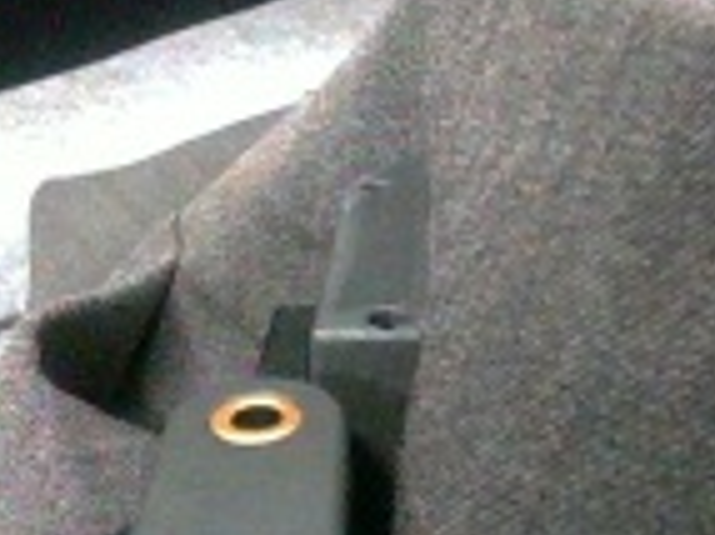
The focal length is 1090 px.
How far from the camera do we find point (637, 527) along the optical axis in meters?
0.067

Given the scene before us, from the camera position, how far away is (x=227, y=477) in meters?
0.073

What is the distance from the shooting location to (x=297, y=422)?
3.09 inches

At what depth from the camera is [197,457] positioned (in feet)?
0.246

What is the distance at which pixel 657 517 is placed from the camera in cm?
6.6

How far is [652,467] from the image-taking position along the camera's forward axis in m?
0.067
